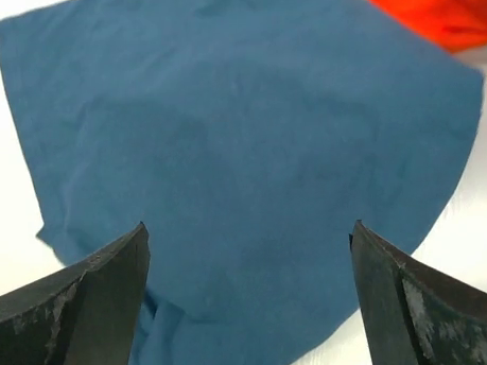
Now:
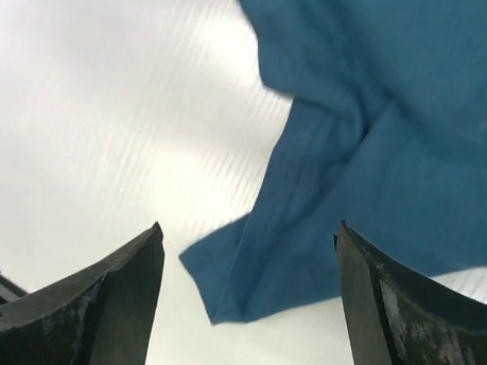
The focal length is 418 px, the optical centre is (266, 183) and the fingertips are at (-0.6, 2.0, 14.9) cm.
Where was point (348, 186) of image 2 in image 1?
[147, 359]
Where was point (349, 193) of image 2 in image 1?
out of view
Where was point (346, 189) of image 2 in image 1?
[147, 362]
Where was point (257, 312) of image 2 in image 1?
out of view
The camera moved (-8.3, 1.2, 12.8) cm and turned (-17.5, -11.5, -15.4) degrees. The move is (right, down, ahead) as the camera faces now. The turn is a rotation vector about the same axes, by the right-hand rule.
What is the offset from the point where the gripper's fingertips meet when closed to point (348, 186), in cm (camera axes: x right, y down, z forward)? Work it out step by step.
Same point in image 1: (147, 359)
Lens distortion: small
Corrected for the turn = (147, 359) rotated by (17.5, 11.5, 15.4) degrees = (217, 196)
Parallax in x = 217 − 348 = -131 px
Pixels from centre = 217 − 266 = -49 px
Depth = (focal length × move right − pixels from centre × move ahead) ÷ parallax = (418 × (-8.3) − (-49) × 12.8) ÷ (-131) = (-3469.4 − (-627.2)) ÷ (-131) = -2842.2 ÷ (-131) = 21.7 cm
Right of the camera = (x − centre x) × depth ÷ focal length = (348 − 266) × 21.7 ÷ 418 = 4.3 cm
Down from the camera = (y − centre y) × depth ÷ focal length = (186 − 183) × 21.7 ÷ 418 = 0.2 cm
From the fingertips = (right, down, depth) − fingertips = (4.3, 0.2, 21.7) − (-0.6, 2.0, 14.9) = (4.9, -1.8, 6.8) cm
Would the fingertips close on that exact spot? no
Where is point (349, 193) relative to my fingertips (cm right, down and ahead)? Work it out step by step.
Same point in image 1: out of view, so can't triangulate
Estimated depth ≈ 21.1 cm
Right of the camera = (x − centre x) × depth ÷ focal length = (349 − 266) × 21.1 ÷ 418 = 4.2 cm
Down from the camera = (y − centre y) × depth ÷ focal length = (193 − 183) × 21.1 ÷ 418 = 0.5 cm
From the fingertips = (right, down, depth) − fingertips = (4.2, 0.5, 21.1) − (-0.6, 2.0, 14.9) = (4.8, -1.5, 6.2) cm
Would the fingertips close on that exact spot? no
